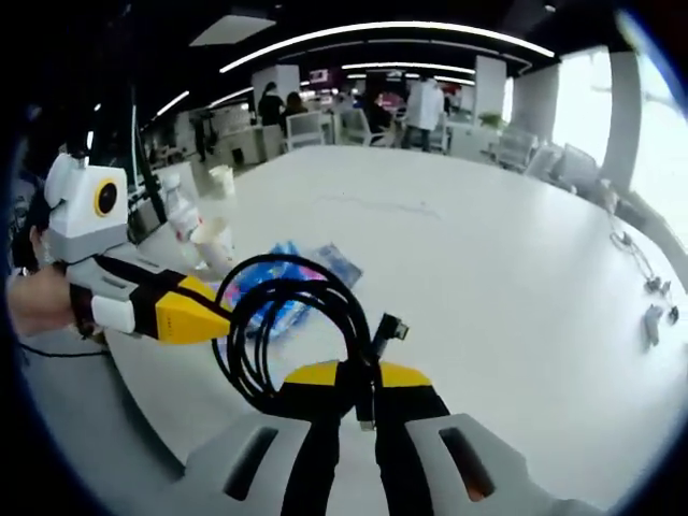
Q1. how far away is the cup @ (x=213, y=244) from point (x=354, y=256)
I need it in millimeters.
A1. About 217 millimeters.

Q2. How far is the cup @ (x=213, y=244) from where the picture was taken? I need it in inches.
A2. Depth: 11.1 inches.

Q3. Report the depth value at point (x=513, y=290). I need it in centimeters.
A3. Maybe 28.2 centimeters.

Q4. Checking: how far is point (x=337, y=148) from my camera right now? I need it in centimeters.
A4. About 99.7 centimeters from the camera.

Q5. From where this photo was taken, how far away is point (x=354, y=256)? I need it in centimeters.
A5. The depth is 35.9 centimeters.

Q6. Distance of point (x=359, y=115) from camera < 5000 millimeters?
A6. yes

